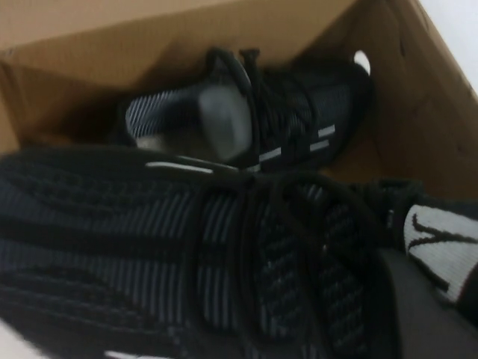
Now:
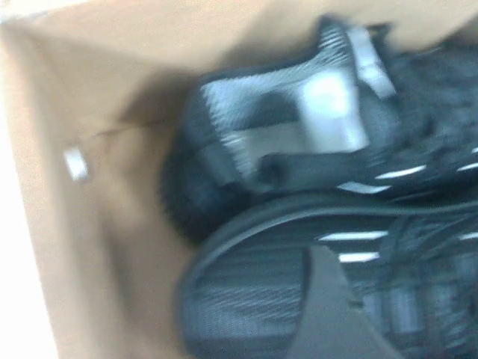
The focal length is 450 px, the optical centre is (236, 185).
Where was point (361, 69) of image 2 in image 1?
[238, 84]
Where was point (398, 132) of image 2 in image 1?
[265, 125]
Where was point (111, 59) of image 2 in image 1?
[55, 82]
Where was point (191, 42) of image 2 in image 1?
[116, 67]
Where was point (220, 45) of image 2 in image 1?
[137, 68]
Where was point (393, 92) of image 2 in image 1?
[260, 99]
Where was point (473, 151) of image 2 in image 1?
[314, 136]
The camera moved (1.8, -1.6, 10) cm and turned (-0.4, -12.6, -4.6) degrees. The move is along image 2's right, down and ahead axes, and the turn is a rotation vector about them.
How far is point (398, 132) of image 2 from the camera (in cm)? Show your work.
Match in image 1: (265, 125)
Lens distortion: small
Without the rotation = (265, 125) rotated by (0.4, 12.6, 4.6) degrees = (373, 126)
Disparity in x = 373 - 398 = -25 px
Pixels from centre = 373 - 236 = 137 px
Depth = (focal length * move right - pixels from centre * move ahead) / disparity = (450 * 1.8 - 137 * 10) / (-25) = (810 - 1370) / (-25) = -560 / (-25) = 22.4 cm
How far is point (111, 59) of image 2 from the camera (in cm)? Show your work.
Match in image 1: (55, 82)
Lens distortion: small
Without the rotation = (55, 82) rotated by (0.4, 12.6, 4.6) degrees = (170, 75)
Disparity in x = 170 - 111 = 59 px
Pixels from centre = 170 - 236 = -66 px
Depth = (focal length * move right - pixels from centre * move ahead) / disparity = (450 * 1.8 - (-66) * 10) / 59 = (810 - (-660)) / 59 = 1470 / 59 = 24.9 cm
